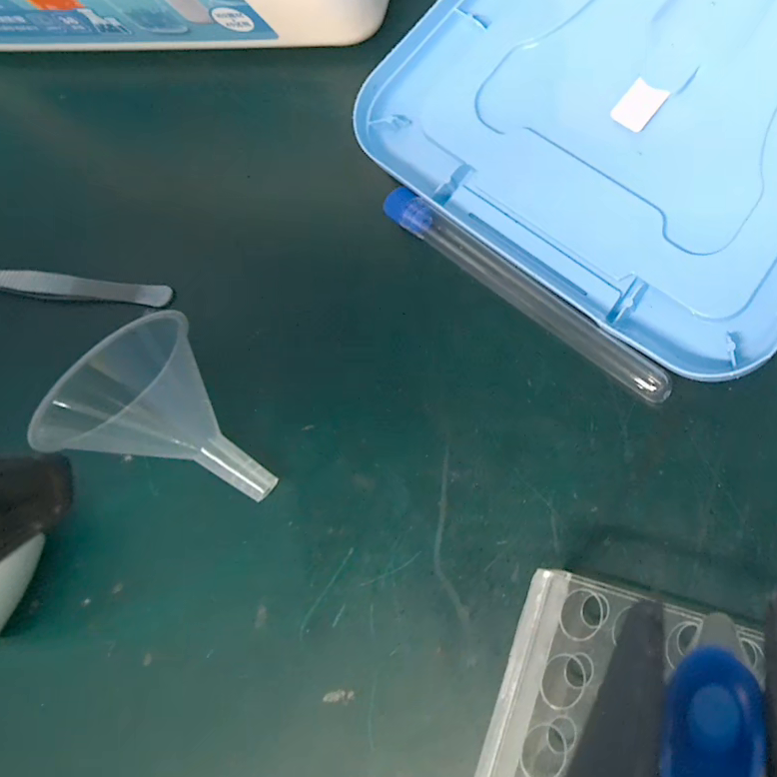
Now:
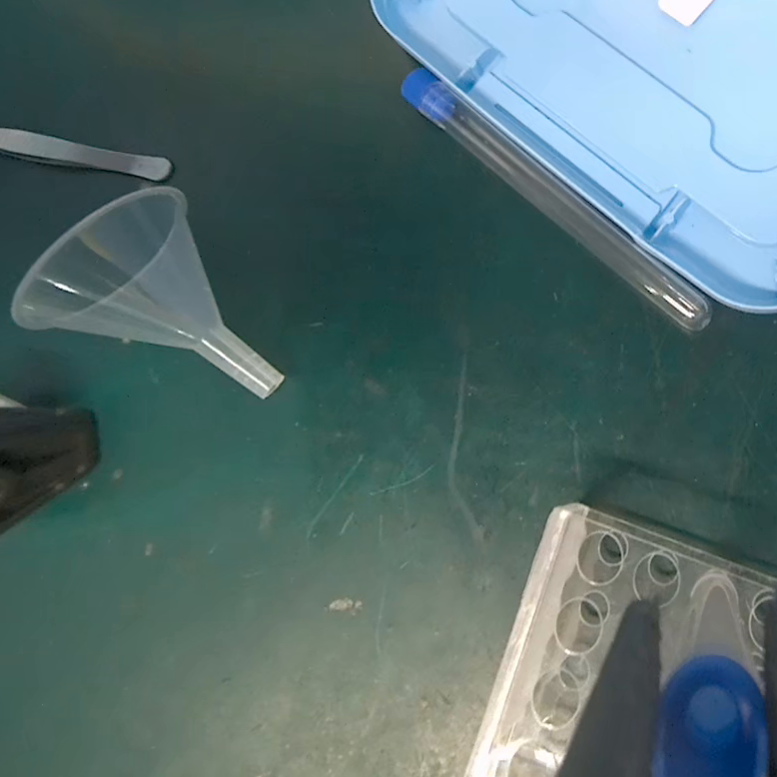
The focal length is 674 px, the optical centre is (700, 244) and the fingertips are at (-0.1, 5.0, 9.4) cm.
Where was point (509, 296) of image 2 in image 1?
[487, 385]
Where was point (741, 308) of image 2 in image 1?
[698, 378]
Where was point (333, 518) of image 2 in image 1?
[325, 612]
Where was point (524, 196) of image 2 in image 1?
[498, 293]
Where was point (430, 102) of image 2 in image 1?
[410, 216]
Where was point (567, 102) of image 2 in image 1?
[533, 207]
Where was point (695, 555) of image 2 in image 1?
[667, 609]
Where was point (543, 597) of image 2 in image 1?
[530, 655]
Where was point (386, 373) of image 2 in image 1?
[373, 467]
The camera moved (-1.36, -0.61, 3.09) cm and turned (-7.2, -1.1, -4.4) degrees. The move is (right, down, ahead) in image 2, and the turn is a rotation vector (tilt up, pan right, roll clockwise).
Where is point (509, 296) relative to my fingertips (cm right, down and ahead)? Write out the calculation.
Same point in image 1: (487, 385)
Lens distortion: small, but non-square pixels can throw off triangulation
Estimated depth ≈ 27.0 cm
Right of the camera ≈ -7.7 cm
Down from the camera ≈ 1.9 cm
Offset = (right, down, depth) − fingertips = (-7.7, 1.9, 27.0) − (-0.1, 5.0, 9.4) = (-7.6, -3.1, 17.6) cm
Between the fingers? no
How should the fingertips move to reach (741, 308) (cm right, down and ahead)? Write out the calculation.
Same point in image 1: (698, 378)
Lens distortion: small
Without the rotation = (698, 378) rotated by (7.2, 1.1, 4.4) degrees = (704, 292)
Disparity in x = 704 − 741 = -37 px
Pixels from centre = 704 − 700 = 4 px
Depth = (focal length × move right − pixels from centre × move ahead) ÷ disparity = (674 × (-1.36) − 4 × 3.09) ÷ (-37) = (-916.64 − 12.36) ÷ (-37) = -929 ÷ (-37) = 25.1 cm
Right of the camera ≈ 1.5 cm
Down from the camera ≈ 2.2 cm
Offset = (right, down, depth) − fingertips = (1.5, 2.2, 25.1) − (-0.1, 5.0, 9.4) = (1.6, -2.8, 15.7) cm
Between the fingers? no
